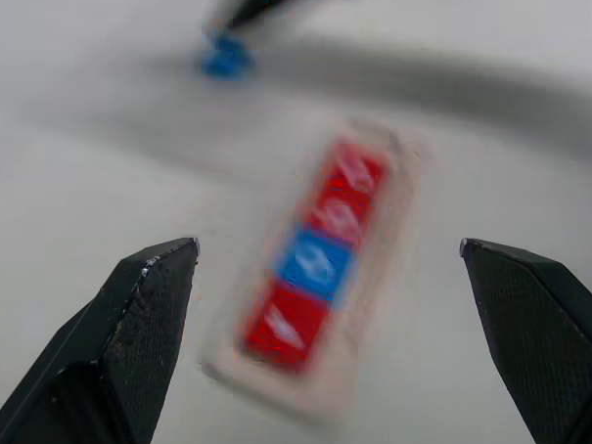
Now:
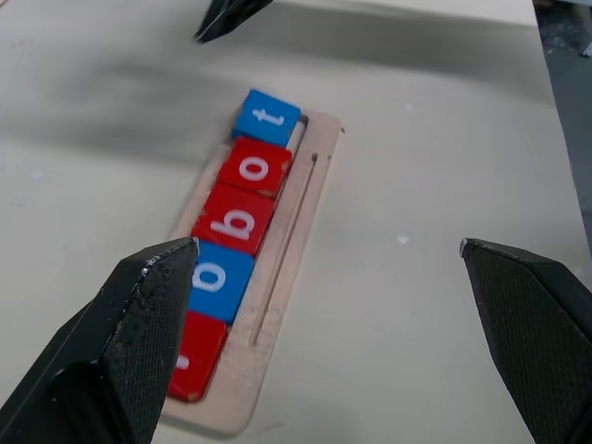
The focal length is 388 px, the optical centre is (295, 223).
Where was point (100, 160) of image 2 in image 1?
[201, 146]
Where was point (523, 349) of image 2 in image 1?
on the gripper
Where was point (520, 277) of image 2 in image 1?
on the gripper
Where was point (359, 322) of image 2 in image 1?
[444, 321]
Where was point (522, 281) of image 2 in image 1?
on the gripper
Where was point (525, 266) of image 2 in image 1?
on the gripper
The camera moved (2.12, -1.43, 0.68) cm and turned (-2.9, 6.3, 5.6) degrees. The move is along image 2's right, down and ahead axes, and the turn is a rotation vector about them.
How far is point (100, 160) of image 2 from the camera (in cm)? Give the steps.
Match in image 1: (201, 146)
Lens distortion: small
Corrected for the turn = (201, 146) rotated by (2.9, -6.3, -5.6) degrees = (145, 134)
Disparity in x = 145 - 100 = 45 px
Pixels from centre = 145 - 295 = -150 px
Depth = (focal length * move right - pixels from centre * move ahead) / disparity = (388 * 2.12 - (-150) * 0.68) / 45 = (822.56 - (-102)) / 45 = 924.56 / 45 = 20.5 cm
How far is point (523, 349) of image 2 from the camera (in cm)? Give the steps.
Match in image 1: it moves with the camera, so can't triangulate
Depth by eye: about 7.4 cm
